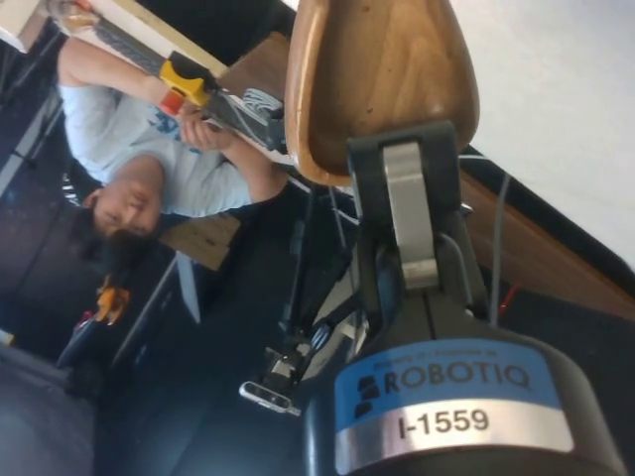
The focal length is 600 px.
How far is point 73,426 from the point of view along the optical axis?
390.7cm

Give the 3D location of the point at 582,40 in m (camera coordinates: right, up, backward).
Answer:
(0.157, 0.124, -0.363)

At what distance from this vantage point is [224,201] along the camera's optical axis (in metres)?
1.770

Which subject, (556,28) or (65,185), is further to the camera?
(65,185)

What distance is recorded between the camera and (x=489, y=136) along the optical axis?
0.572 metres

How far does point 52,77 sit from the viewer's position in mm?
3995

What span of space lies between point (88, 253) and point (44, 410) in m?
2.805

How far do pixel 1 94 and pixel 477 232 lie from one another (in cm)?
361.6

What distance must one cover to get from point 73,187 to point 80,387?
2.917 meters

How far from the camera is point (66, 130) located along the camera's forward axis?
1.609m

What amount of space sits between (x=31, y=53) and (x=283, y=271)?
2179 millimetres

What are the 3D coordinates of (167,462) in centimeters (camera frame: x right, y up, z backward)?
(-75.9, -106.8, -302.9)

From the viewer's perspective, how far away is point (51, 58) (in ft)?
12.635

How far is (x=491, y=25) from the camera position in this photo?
399 mm

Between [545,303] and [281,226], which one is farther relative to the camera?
[281,226]

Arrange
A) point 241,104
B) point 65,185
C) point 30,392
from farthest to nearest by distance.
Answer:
point 30,392 > point 65,185 > point 241,104

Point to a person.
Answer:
[149,150]

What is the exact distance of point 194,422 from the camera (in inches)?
119.05
